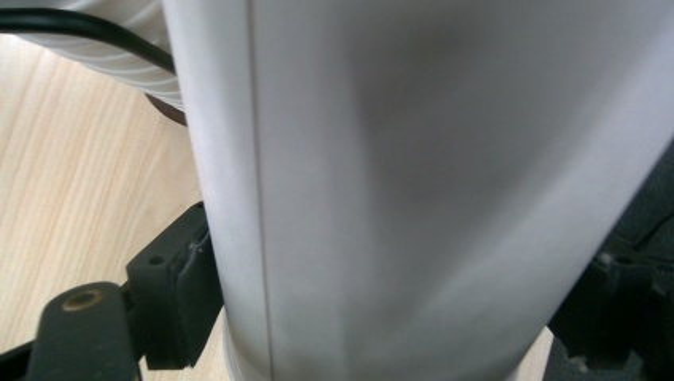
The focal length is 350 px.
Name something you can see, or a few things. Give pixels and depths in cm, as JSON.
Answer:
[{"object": "counter", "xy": [70, 177], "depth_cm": 23.0}]

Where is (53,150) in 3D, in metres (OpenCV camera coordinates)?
(-0.193, -0.028, 0.233)

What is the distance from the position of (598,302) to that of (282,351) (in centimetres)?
6.0

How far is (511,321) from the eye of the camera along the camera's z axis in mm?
64

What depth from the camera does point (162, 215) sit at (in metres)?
0.224

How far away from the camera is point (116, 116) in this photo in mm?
231

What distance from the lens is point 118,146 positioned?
9.02 inches

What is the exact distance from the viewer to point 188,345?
0.225ft

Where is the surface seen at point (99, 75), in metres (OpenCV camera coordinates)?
(-0.163, -0.079, 0.234)

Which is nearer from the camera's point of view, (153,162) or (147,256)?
(147,256)

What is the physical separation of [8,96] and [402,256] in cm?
31.1

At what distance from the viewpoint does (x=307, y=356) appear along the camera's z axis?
0.067 m

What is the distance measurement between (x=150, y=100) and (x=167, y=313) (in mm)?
190

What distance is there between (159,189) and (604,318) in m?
0.233

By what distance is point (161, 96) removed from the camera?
6.97 inches

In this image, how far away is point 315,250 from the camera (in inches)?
2.06

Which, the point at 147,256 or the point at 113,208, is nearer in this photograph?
the point at 147,256
